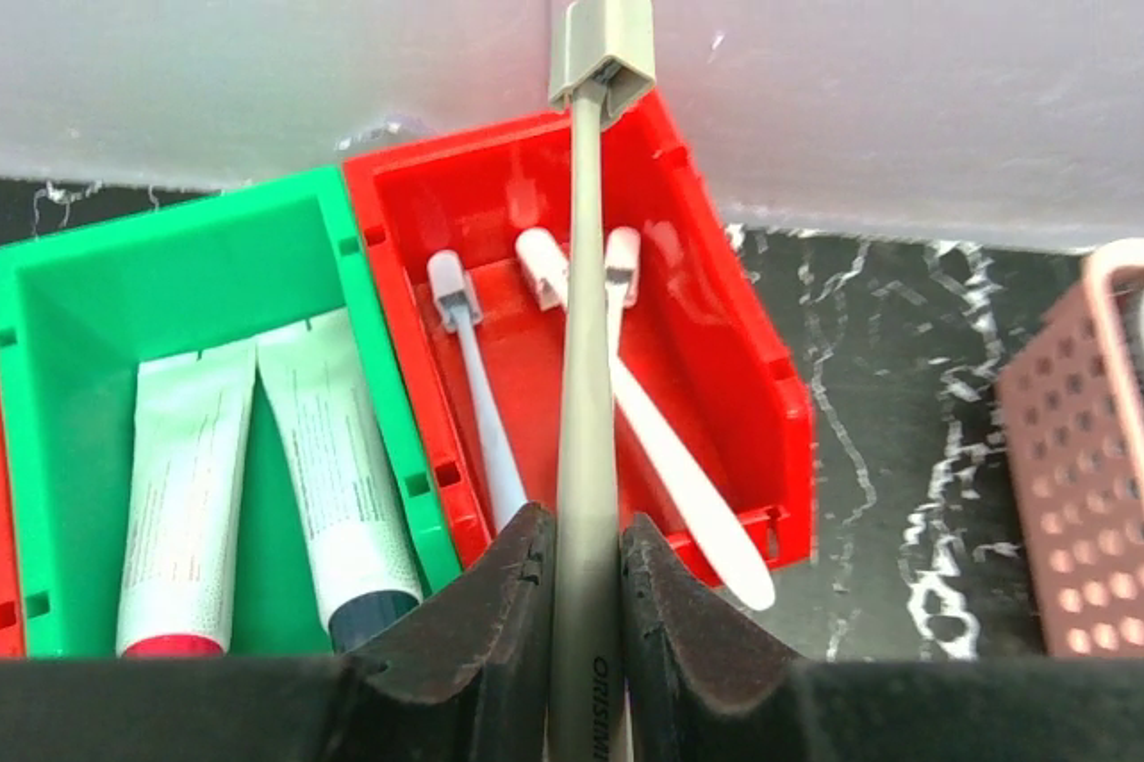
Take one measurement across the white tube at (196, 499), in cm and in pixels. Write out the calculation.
Physical size ≈ 3.6 cm
Endpoints: (131, 494), (240, 503)
Apparent size = √((240 − 131)² + (503 − 494)²) = 109 px
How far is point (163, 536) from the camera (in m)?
0.251
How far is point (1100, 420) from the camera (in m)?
0.263
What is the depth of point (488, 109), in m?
0.322
